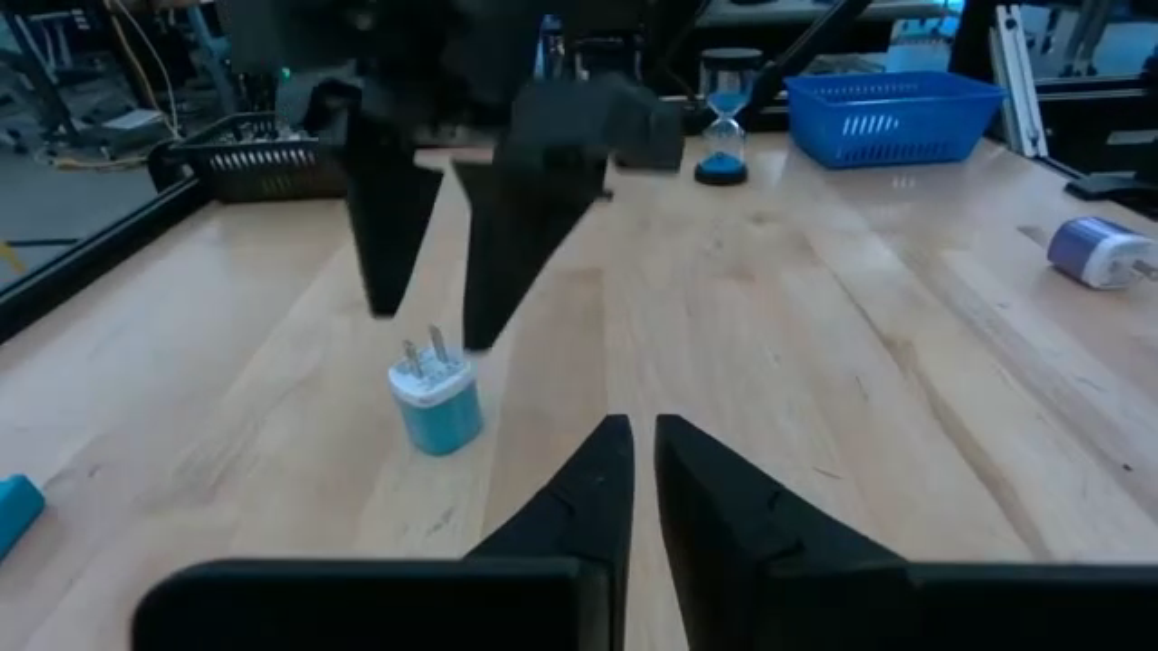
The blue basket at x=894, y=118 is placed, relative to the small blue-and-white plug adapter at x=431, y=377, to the right in this shot.
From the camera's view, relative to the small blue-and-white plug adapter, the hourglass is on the right.
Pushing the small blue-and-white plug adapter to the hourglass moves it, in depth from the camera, farther
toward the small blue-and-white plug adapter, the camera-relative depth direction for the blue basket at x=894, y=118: closer
